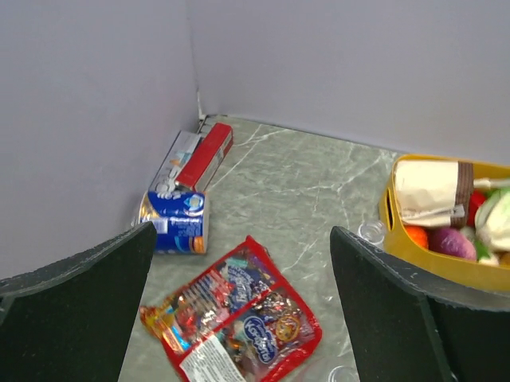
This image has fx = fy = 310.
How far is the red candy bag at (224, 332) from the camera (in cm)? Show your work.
Real size ≈ 20.1 cm
Edges: (174, 368), (291, 286)
Apparent size = √((291 - 174)² + (368 - 286)²) = 143 px
Distance = focal length × real size / apparent size = 310 × 20.1 / 143 = 43.6 cm
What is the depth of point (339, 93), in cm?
67.5
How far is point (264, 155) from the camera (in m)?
0.714
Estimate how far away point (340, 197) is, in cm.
65.4
